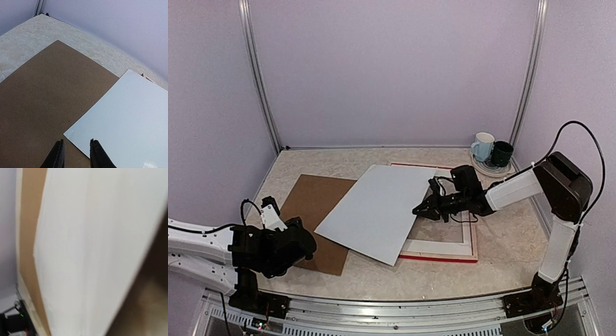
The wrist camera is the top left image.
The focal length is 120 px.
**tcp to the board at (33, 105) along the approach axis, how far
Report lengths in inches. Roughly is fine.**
5 in

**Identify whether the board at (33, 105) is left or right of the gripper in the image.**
left

